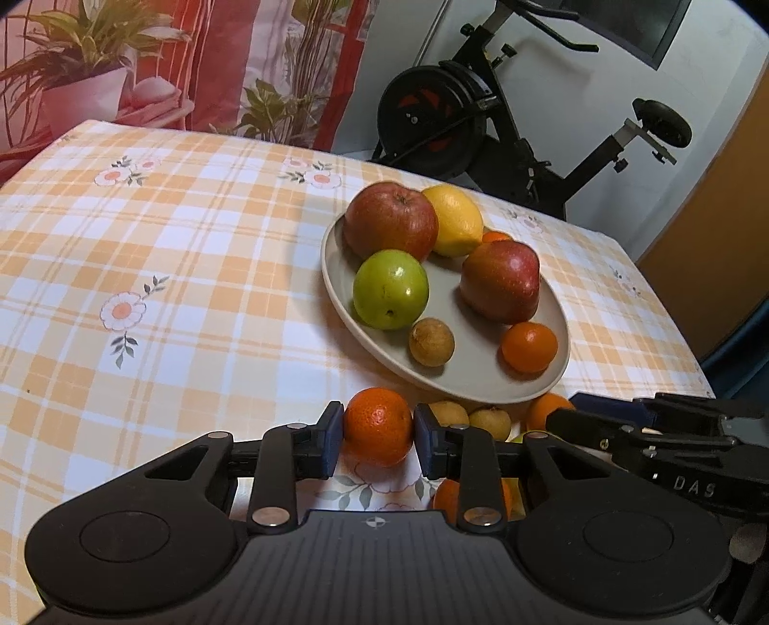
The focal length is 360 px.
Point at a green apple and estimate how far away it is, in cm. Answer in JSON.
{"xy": [390, 289], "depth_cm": 19.9}
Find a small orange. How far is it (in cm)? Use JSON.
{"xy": [378, 417], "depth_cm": 14.3}
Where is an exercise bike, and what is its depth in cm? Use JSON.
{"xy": [433, 111], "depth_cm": 113.1}
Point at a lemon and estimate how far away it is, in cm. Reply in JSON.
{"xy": [460, 222], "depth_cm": 26.2}
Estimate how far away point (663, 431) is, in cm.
16.5
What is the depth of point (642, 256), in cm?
69.3
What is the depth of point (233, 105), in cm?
57.4
